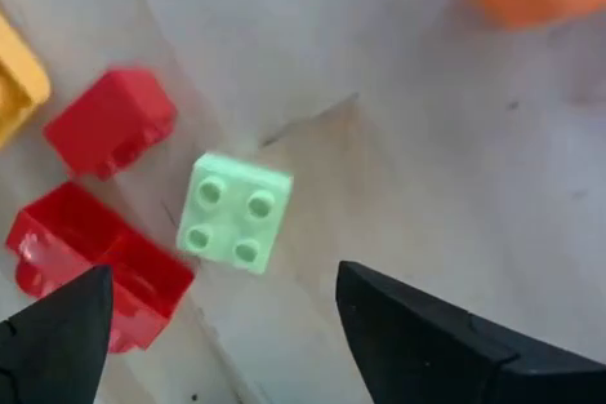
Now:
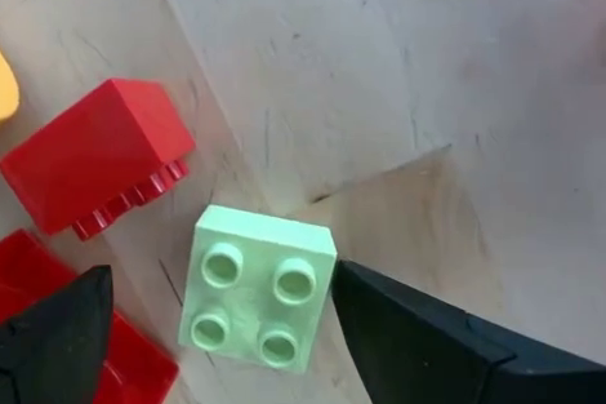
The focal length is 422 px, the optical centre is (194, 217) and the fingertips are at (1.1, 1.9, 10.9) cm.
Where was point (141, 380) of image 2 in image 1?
[155, 281]
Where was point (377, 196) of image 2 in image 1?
[310, 137]
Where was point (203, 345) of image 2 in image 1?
[193, 247]
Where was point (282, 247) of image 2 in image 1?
[253, 182]
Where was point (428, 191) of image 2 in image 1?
[347, 130]
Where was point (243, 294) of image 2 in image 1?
[223, 214]
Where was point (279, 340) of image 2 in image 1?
[245, 247]
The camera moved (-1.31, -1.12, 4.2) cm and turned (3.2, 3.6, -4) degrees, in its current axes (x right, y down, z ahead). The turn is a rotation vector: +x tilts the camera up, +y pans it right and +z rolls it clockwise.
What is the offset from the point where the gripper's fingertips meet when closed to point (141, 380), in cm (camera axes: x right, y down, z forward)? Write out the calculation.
Match in image 1: (155, 281)
Lens distortion: small
With the camera's turn undone = (155, 281) rotated by (-3.2, -3.6, 4) degrees = (122, 302)
Parallax in y = 302 - 380 = -78 px
Pixels from centre = 302 - 217 = 85 px
Depth = (focal length * move down - pixels from centre * move ahead) / parallax = (422 * (-1.12) - 85 * 4.2) / (-78) = (-472.64 - 357) / (-78) = -829.64 / (-78) = 10.6 cm
Right of the camera = (x - centre x) * depth / focal length = (141 - 194) * 10.6 / 422 = -1.3 cm
Down from the camera = (y - centre y) * depth / focal length = (380 - 217) * 10.6 / 422 = 4.1 cm
Offset = (right, down, depth) - fingertips = (-1.3, 4.1, 10.6) - (1.1, 1.9, 10.9) = (-2.4, 2.2, -0.3) cm
Between the fingers? no
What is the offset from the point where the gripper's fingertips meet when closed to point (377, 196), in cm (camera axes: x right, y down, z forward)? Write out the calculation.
Match in image 1: (310, 137)
Lens distortion: small
With the camera's turn undone = (310, 137) rotated by (-3.2, -3.6, 4) degrees = (285, 169)
Parallax in x = 285 - 377 = -92 px
Pixels from centre = 285 - 194 = 91 px
Depth = (focal length * move right - pixels from centre * move ahead) / parallax = (422 * (-1.31) - 91 * 4.2) / (-92) = (-552.82 - 382.2) / (-92) = -935.02 / (-92) = 10.2 cm
Right of the camera = (x - centre x) * depth / focal length = (377 - 194) * 10.2 / 422 = 4.4 cm
Down from the camera = (y - centre y) * depth / focal length = (196 - 217) * 10.2 / 422 = -0.5 cm
Offset = (right, down, depth) - fingertips = (4.4, -0.5, 10.2) - (1.1, 1.9, 10.9) = (3.3, -2.4, -0.7) cm
Between the fingers? no
